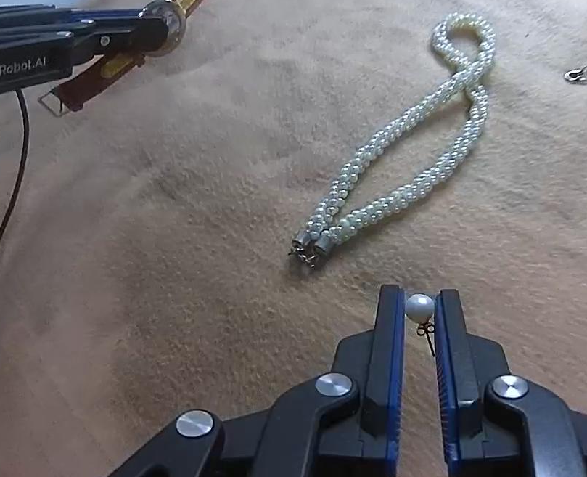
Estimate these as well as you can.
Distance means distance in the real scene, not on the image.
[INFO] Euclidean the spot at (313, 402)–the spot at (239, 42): 0.27 m
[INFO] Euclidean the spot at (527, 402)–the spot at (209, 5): 0.35 m
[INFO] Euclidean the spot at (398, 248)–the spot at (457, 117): 0.08 m
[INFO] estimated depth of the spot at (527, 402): 0.07 m
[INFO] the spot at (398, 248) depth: 0.18 m
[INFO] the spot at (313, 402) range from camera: 0.07 m
